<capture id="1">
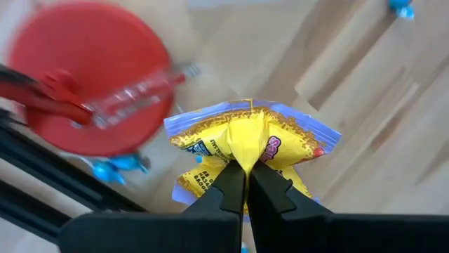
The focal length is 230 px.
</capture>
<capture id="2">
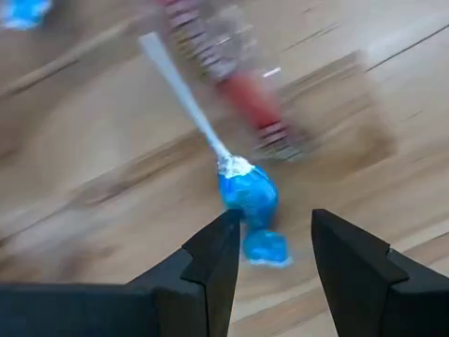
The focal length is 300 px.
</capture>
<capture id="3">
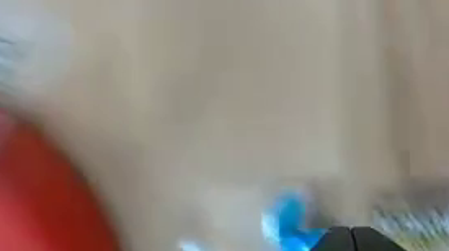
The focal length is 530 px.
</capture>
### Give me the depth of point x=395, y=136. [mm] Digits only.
150

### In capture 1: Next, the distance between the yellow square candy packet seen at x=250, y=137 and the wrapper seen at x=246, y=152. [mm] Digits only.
8

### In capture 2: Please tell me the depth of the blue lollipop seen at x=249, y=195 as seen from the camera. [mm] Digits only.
111

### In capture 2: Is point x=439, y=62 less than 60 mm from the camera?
no

